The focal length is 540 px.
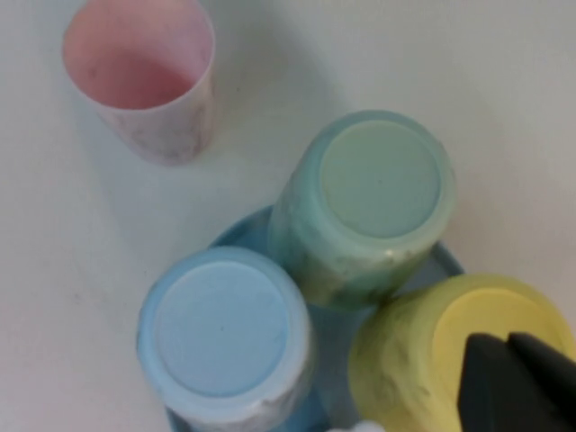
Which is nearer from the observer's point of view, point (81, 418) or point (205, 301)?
point (205, 301)

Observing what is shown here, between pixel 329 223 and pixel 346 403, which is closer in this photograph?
pixel 329 223

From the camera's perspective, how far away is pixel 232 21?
402 millimetres

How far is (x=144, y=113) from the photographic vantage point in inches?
10.60

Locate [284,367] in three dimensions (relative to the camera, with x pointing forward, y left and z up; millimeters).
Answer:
(184, 0, -47)

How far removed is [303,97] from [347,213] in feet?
0.681

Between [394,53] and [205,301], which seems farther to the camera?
[394,53]

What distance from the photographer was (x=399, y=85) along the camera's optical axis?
39.4 cm

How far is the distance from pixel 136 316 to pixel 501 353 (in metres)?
0.263

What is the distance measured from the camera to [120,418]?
0.312 metres

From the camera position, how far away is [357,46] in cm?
40.2

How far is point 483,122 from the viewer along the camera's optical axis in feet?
1.276

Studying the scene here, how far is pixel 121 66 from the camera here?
12.39 inches

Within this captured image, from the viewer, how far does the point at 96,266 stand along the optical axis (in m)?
0.338

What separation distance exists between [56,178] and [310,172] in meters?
0.221

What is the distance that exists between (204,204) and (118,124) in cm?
8.7

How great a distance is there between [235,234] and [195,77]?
0.323 ft

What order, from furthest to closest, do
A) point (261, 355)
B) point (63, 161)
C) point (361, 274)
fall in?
point (63, 161)
point (361, 274)
point (261, 355)

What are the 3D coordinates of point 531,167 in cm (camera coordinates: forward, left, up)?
(38.1, -17.0, 4.2)

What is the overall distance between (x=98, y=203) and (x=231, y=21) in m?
0.166

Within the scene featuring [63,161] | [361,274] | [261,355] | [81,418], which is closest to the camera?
[261,355]

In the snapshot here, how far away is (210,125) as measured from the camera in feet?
1.111

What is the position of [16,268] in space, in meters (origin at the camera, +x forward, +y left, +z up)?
(0.335, 0.164, -0.025)
